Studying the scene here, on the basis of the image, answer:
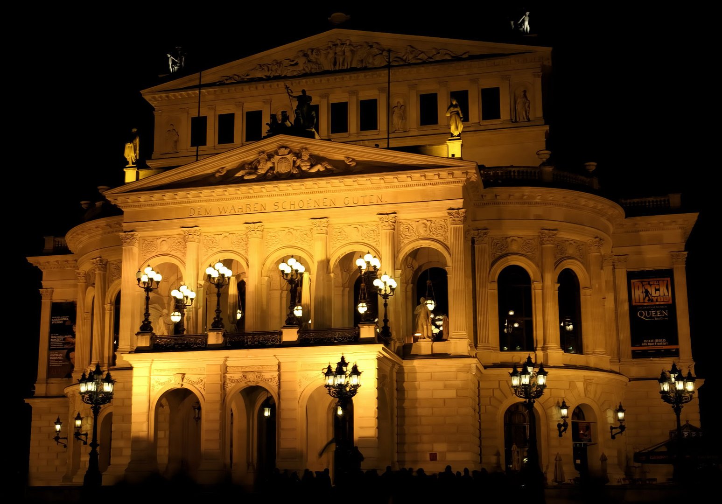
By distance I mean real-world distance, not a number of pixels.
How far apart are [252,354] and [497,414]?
1234cm

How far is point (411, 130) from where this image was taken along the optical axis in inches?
2149

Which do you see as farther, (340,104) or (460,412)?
(340,104)

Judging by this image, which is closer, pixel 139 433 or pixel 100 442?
pixel 139 433

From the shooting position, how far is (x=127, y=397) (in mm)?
50250

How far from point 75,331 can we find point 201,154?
1270 centimetres

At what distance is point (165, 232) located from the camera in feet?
158

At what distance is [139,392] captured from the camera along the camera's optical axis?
4438 centimetres

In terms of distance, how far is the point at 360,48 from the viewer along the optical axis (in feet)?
183

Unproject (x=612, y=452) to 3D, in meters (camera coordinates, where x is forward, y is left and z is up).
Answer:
(49.41, -11.84, -9.48)

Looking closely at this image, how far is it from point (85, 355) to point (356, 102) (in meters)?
20.0

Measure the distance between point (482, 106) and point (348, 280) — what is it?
42.4 feet

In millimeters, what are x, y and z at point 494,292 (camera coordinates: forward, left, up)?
(49844, -6351, -1921)

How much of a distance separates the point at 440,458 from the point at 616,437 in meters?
11.0

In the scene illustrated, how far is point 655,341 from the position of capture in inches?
2100

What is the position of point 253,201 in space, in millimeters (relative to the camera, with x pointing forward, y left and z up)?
(46969, 4813, 2249)

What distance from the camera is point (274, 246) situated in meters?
46.7

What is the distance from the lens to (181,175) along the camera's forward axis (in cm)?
4781

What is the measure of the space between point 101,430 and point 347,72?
22556mm

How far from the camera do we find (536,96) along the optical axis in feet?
177
